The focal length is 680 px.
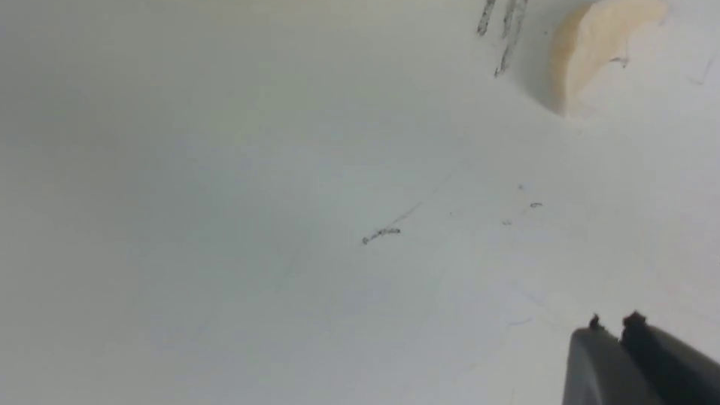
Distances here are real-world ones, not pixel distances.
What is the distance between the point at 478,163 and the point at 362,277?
6.8cm

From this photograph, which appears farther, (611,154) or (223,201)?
(223,201)

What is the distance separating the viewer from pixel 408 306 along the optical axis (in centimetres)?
27.4

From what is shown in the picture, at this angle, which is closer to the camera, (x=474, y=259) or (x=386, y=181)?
(x=474, y=259)

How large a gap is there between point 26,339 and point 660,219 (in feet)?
0.909

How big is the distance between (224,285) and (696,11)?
0.230 meters

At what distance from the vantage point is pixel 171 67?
0.344 m

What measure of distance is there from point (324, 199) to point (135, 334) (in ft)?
0.335

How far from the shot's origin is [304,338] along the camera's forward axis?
27.9 cm

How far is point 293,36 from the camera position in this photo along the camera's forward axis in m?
0.333

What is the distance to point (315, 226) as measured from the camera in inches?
11.61

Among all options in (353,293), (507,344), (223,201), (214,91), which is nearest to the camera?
(507,344)

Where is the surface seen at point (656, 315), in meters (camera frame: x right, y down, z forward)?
(0.108, 0.041, 0.252)

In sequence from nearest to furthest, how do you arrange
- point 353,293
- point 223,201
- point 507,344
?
1. point 507,344
2. point 353,293
3. point 223,201

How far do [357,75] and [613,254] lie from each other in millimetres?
136

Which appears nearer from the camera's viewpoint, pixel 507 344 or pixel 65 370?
pixel 507 344

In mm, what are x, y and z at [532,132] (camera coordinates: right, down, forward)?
(72, -29, 288)

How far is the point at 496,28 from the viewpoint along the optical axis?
309 millimetres

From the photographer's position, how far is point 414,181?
29.2cm

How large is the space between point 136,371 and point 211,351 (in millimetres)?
35

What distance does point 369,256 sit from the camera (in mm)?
285

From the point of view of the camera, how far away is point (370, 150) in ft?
0.991

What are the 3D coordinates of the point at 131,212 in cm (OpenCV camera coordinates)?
(-10.8, 0.5, 31.9)
